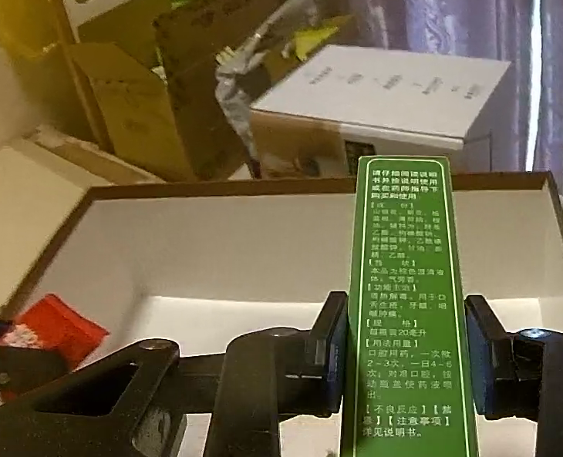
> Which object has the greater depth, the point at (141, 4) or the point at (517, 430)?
point at (141, 4)
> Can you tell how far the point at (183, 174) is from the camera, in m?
1.20
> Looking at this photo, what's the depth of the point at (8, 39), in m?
1.38
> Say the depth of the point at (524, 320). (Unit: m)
0.39
